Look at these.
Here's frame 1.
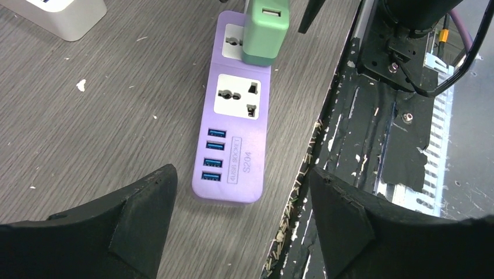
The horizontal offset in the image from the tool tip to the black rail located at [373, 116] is thirteen centimetres to the right.
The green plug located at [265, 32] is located nine centimetres from the end effector's fingertips.
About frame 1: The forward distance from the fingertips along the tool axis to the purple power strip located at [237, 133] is four centimetres.
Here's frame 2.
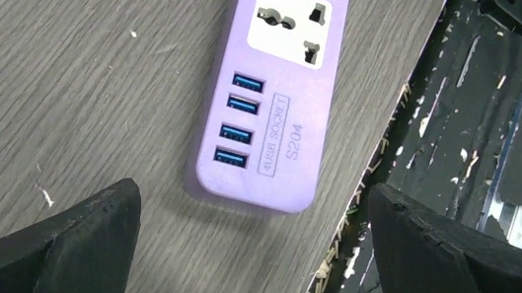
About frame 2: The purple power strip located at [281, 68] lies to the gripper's right.
